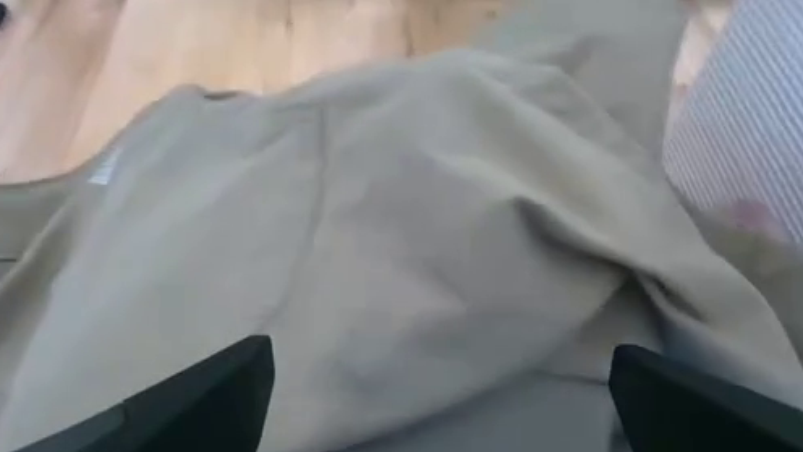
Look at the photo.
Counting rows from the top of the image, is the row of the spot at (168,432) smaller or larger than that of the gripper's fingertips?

larger

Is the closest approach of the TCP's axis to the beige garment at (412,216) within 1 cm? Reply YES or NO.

NO

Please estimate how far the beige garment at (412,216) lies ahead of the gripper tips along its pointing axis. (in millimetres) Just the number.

29

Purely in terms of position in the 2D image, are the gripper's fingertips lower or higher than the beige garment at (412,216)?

lower

